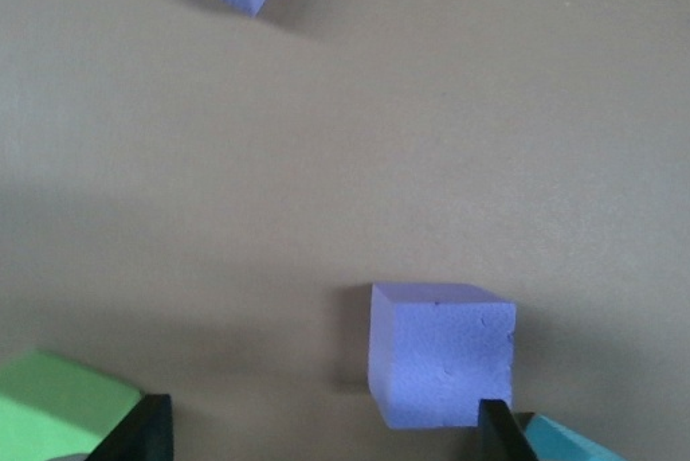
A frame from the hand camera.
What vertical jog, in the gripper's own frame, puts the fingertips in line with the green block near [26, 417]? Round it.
Down by 2 cm

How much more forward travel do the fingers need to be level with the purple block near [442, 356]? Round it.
7 cm

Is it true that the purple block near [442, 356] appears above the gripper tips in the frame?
Yes

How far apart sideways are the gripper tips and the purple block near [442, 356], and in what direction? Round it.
Right by 5 cm

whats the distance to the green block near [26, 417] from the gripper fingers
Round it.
14 cm

